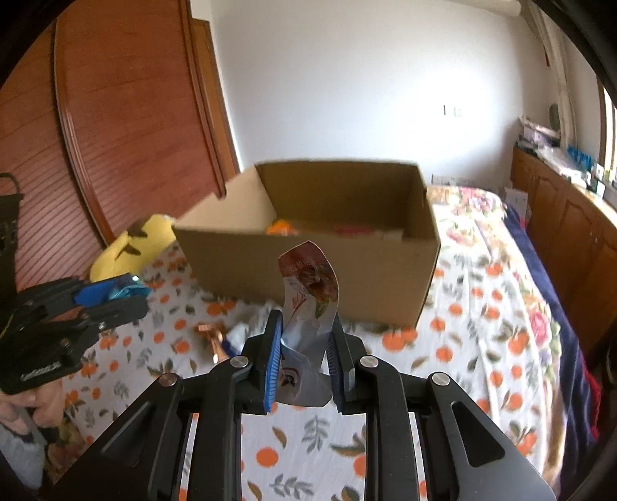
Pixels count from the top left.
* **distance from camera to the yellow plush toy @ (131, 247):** 23.4 inches.
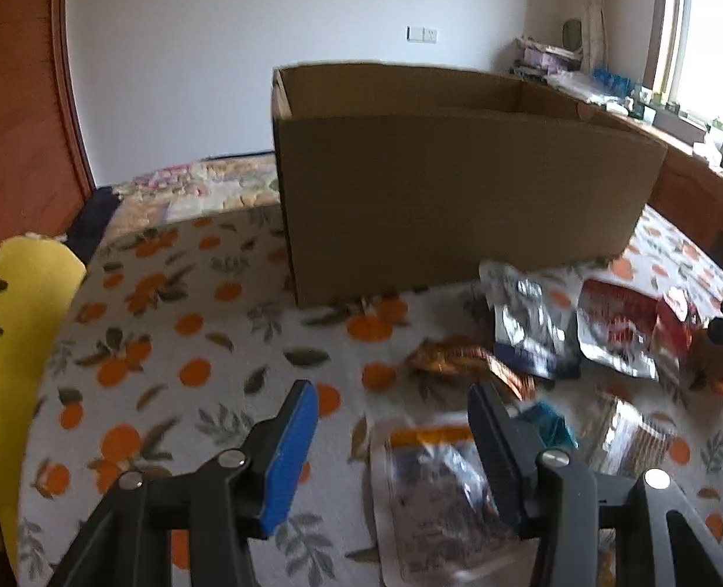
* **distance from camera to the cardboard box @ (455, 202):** 7.8 inches.
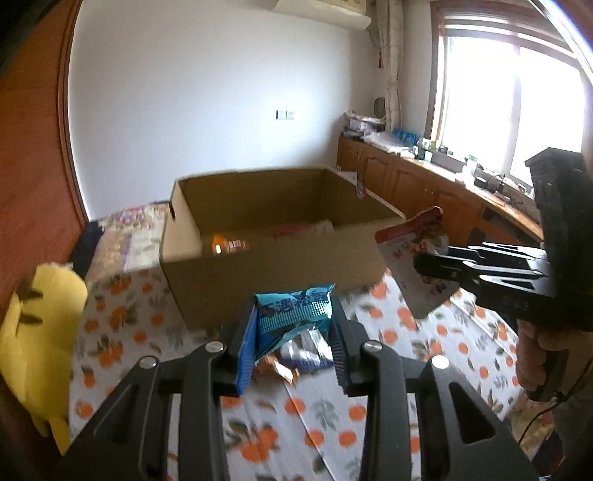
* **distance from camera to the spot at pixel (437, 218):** 6.7 inches.
